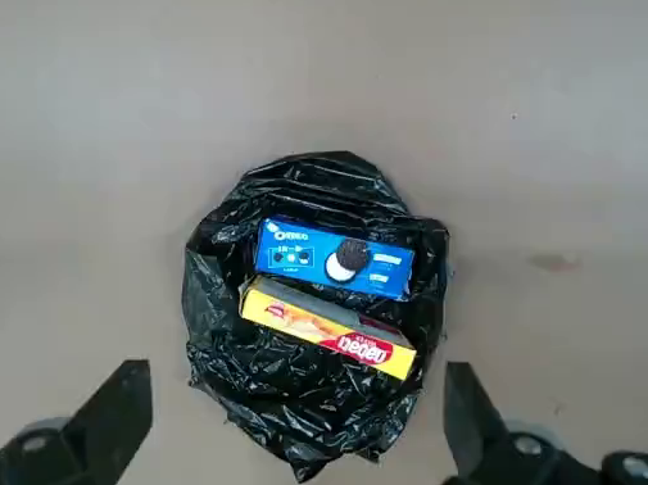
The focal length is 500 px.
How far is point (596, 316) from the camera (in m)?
0.656
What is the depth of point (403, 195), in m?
0.628
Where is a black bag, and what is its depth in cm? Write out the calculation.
Pixel: (306, 400)
Edge pixels: (211, 212), (418, 395)
Size in the image = √((418 − 211)² + (395 − 212)²) = 276 px
Physical size ≈ 33.2 cm
Depth = focal length × physical size ÷ size in the image = 500 × 33.2 ÷ 276 = 60.1 cm
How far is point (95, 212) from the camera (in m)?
0.617
